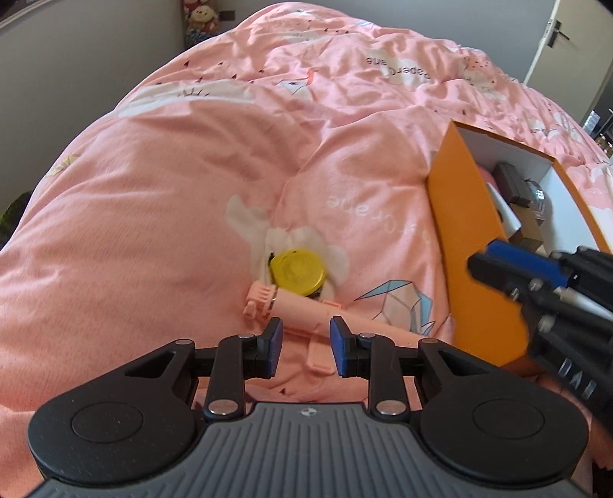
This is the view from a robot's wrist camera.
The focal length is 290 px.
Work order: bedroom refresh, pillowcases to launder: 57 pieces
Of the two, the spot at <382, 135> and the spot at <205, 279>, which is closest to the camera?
the spot at <205, 279>
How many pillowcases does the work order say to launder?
The work order says to launder 57 pillowcases.
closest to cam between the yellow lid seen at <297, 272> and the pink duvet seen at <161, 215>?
the pink duvet
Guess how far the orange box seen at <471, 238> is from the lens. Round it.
about 10 inches
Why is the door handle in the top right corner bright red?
It's dark, not red.
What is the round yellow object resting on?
The pink bedding
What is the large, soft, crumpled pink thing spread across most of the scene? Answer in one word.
Bedding
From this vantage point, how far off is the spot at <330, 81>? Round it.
about 18 inches
